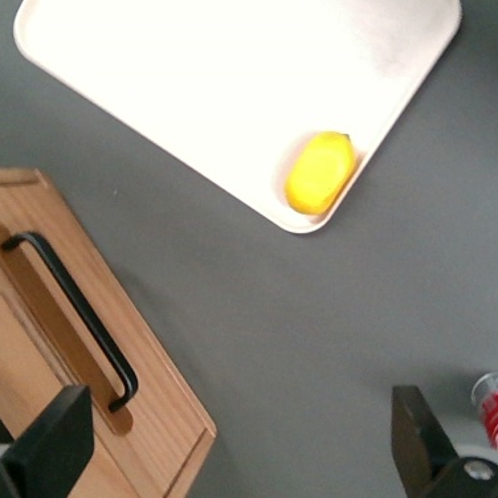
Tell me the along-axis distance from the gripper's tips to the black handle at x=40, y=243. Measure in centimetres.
That'd be 26.6cm.
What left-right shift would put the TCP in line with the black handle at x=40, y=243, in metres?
That's 0.180m to the left.
